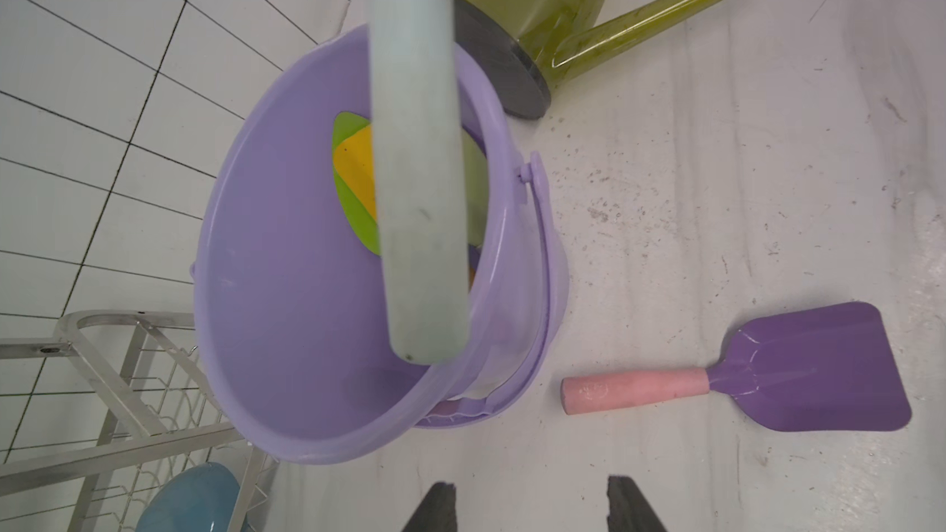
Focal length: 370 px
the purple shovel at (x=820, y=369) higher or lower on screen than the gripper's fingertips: higher
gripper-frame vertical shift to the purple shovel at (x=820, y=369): down 6.1 cm
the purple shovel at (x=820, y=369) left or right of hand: right
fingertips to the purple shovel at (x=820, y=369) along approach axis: 12.2 cm
